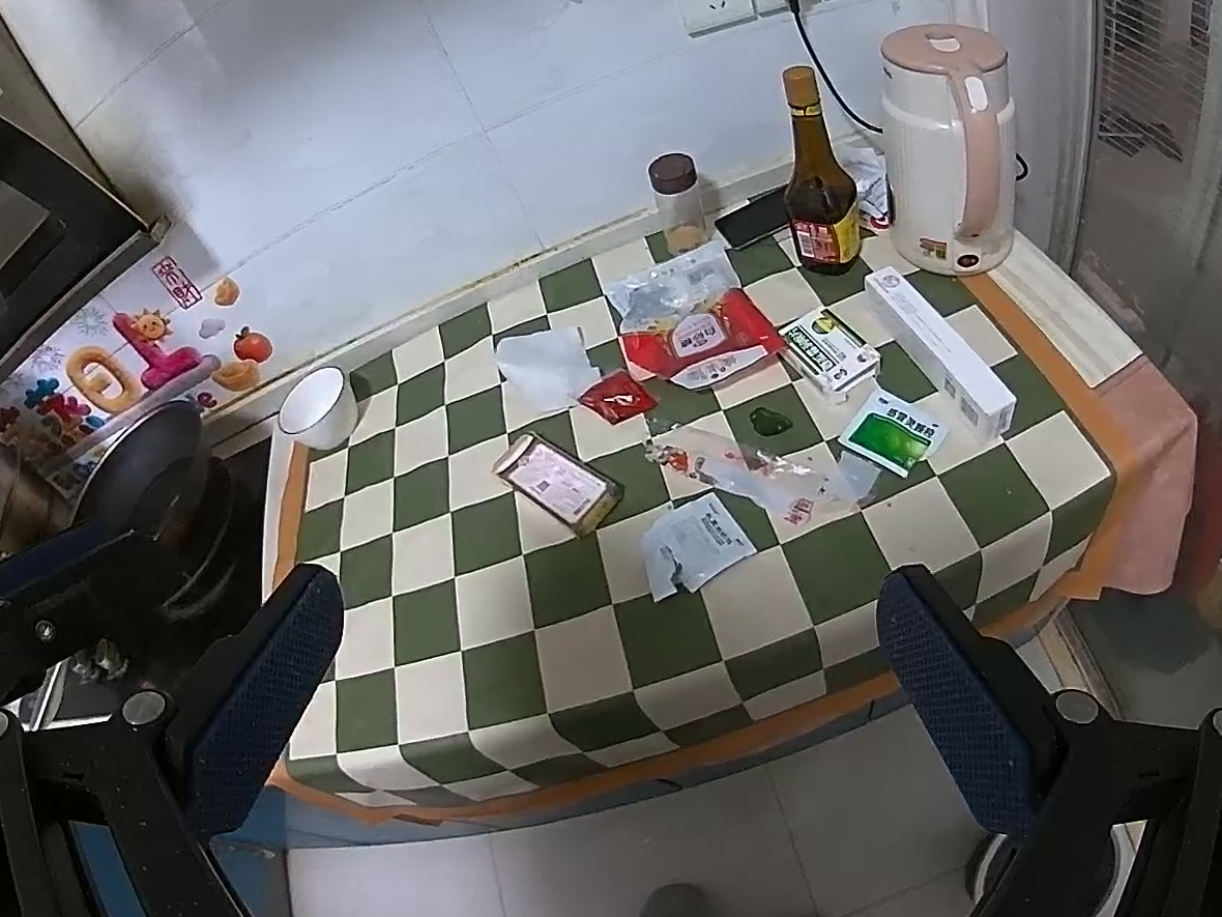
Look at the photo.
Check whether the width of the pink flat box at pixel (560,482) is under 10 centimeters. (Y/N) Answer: Y
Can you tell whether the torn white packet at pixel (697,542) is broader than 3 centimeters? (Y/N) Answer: Y
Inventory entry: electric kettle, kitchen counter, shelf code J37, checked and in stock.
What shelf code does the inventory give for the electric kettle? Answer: J37
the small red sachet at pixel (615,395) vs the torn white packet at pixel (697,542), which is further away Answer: The small red sachet is the more distant one.
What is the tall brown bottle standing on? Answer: The brown bottle is standing on the table covered with a checked cloth.
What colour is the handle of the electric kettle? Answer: Pink
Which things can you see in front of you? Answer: I can see a kettle, a brown bottle, a jar, a white cup, small boxes, several packets and wrappers, and a dark pan on a table and beside it.
